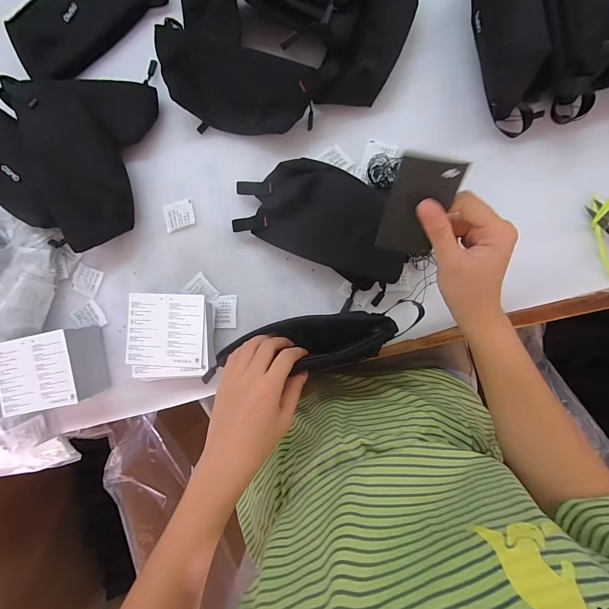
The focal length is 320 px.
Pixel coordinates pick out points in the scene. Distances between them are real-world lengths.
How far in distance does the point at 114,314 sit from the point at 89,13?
0.41 m

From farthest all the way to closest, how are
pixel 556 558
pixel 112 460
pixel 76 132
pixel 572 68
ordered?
pixel 112 460 > pixel 76 132 > pixel 572 68 > pixel 556 558

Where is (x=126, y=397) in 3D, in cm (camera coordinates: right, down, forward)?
(-24.1, 12.6, 43.1)

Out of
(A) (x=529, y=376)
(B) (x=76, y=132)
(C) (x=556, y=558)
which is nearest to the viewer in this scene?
(C) (x=556, y=558)

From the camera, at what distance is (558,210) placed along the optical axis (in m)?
0.40

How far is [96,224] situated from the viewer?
1.351 feet

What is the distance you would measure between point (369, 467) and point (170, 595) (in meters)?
0.20

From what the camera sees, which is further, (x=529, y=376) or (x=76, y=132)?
(x=76, y=132)

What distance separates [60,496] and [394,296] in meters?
1.12

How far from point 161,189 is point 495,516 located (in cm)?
49.8

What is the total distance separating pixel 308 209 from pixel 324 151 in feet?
0.34

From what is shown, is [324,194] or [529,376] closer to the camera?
[529,376]

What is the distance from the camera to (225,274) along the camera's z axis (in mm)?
422

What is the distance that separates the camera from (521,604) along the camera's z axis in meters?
0.17

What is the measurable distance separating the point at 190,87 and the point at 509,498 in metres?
0.54

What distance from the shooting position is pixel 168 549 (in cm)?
28.5

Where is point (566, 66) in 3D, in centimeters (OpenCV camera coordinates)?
(27.3, -24.8, 33.1)

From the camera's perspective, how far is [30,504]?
854 millimetres

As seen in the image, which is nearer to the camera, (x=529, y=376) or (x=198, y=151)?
(x=529, y=376)

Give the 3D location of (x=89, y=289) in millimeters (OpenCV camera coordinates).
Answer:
(-300, -21, 445)

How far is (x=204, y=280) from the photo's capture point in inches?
16.76

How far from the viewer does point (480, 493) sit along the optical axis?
259mm

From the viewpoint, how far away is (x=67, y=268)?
447 mm
